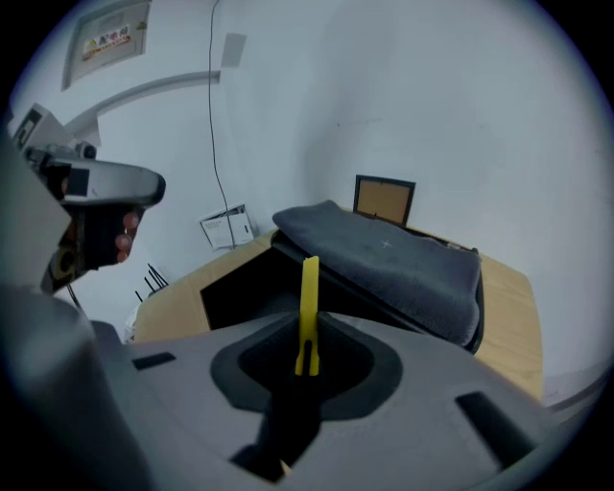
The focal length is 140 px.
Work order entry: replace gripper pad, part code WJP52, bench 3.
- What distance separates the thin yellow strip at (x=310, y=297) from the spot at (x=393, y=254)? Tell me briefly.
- My estimate is 8.9cm.
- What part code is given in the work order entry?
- The part code given is WJP52.
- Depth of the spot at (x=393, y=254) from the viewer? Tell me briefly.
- The spot at (x=393, y=254) sits about 12.9cm away.
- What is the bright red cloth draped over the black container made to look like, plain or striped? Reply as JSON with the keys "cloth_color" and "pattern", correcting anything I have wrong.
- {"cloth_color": "dark grey, not bright red", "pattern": "plain"}
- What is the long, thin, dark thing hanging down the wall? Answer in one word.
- Cable
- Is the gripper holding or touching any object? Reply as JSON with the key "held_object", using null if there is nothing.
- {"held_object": null}
